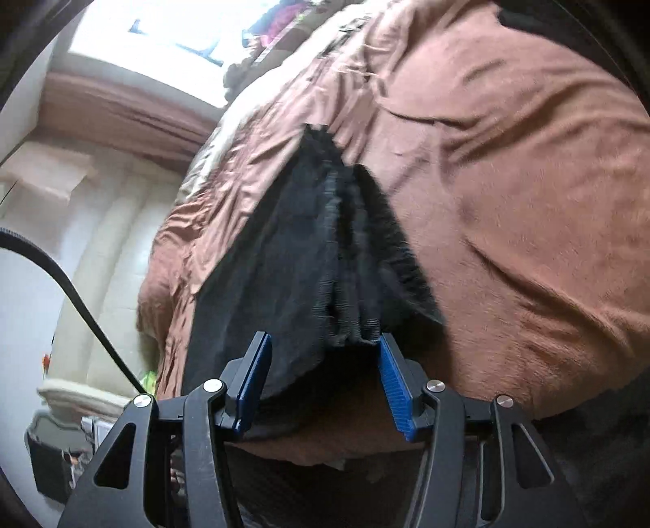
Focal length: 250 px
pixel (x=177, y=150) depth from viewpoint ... 153.3 cm.
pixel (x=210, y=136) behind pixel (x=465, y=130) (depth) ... 131.0 cm.
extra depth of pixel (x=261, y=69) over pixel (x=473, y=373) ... 110.5 cm.
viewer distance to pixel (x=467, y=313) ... 13.7 cm.
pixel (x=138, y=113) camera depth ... 117.7 cm.
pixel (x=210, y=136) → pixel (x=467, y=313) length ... 187.5 cm.
